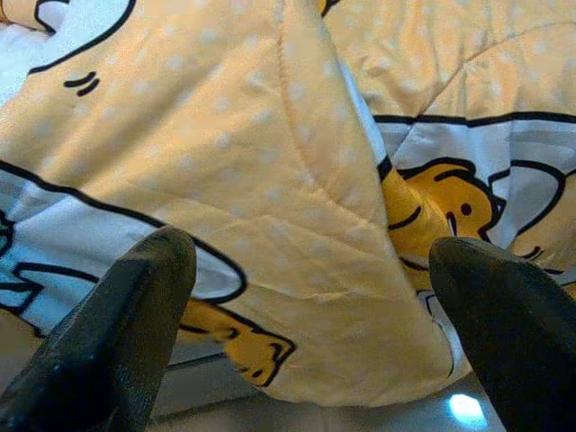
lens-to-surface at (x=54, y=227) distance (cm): 22.2
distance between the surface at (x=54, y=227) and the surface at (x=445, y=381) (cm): 31.0
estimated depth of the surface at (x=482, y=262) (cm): 8.0
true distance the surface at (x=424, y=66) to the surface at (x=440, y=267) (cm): 17.5
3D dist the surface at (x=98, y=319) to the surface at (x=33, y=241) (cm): 20.7
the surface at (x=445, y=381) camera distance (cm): 29.9
